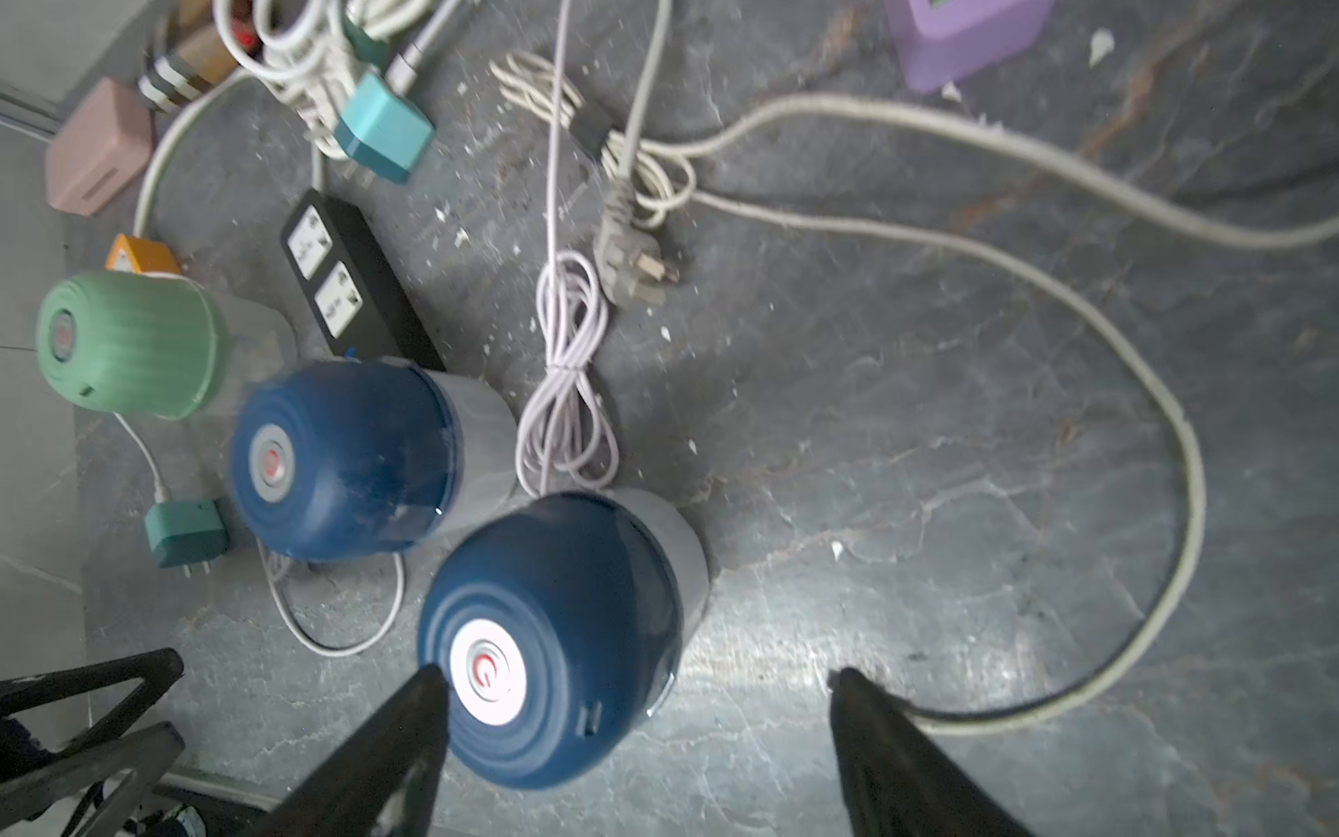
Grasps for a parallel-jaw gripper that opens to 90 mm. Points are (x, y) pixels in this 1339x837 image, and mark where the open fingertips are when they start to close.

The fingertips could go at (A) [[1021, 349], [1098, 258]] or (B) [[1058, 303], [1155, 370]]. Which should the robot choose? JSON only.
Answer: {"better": "A", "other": "slips"}

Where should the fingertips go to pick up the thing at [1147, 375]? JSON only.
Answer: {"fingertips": [[1061, 375], [1151, 293]]}

